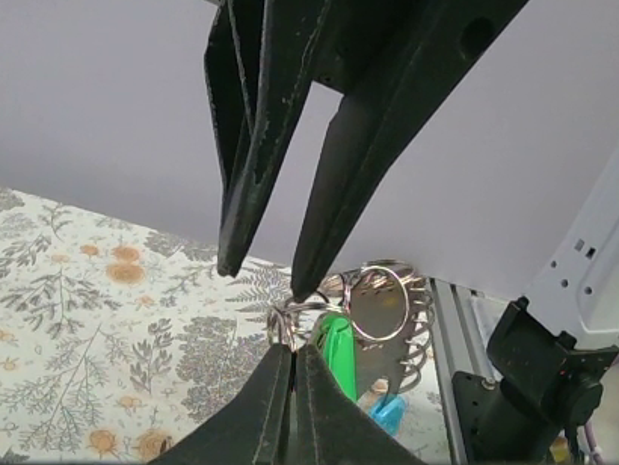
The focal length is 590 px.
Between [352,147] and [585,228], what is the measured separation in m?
0.32

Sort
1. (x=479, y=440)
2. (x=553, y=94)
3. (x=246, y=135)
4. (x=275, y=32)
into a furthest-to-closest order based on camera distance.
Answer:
(x=553, y=94) → (x=479, y=440) → (x=246, y=135) → (x=275, y=32)

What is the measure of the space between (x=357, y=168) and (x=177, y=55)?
61.5cm

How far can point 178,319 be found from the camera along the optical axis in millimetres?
575

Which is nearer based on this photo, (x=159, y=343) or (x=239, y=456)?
(x=239, y=456)

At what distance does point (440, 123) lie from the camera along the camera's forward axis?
720 mm

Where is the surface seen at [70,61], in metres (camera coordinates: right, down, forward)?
(-0.289, -0.205, 0.720)

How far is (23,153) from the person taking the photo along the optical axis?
771 millimetres

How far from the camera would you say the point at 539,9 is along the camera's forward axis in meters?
0.66

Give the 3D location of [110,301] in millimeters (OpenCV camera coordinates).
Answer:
(-195, 68, 570)

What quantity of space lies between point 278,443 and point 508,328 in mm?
423

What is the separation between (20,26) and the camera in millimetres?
708

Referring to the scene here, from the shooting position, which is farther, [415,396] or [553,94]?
[553,94]

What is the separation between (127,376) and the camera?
1.585ft

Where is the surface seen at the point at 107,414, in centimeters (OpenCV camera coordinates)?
(-15.6, 14.0, 44.1)

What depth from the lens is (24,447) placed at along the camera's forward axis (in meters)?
0.39

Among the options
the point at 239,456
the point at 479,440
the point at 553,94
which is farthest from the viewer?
the point at 553,94

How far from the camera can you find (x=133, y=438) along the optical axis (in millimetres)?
426

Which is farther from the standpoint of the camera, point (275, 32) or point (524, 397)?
point (524, 397)

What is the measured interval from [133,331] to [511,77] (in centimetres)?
50.4

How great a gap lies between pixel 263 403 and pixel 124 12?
0.69m

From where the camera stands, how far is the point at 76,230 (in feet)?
2.20

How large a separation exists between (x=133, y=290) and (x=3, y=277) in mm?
122
